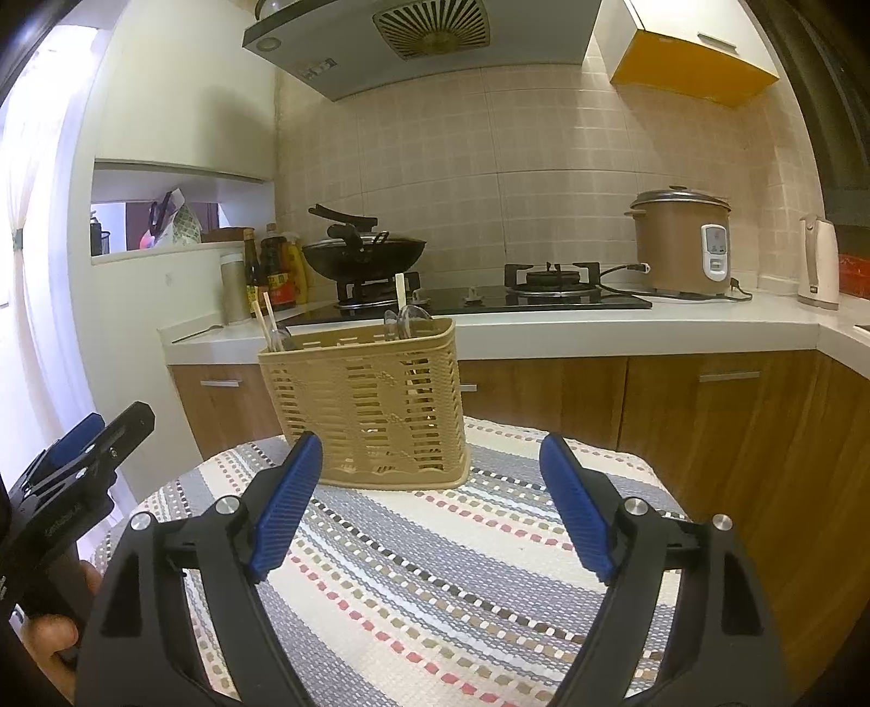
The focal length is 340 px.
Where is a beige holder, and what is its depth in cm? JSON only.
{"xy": [381, 406], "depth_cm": 27.4}
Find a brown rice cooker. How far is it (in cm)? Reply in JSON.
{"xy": [681, 227], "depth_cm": 54.0}
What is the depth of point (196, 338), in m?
0.66
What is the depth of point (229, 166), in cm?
82.2
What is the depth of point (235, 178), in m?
0.90
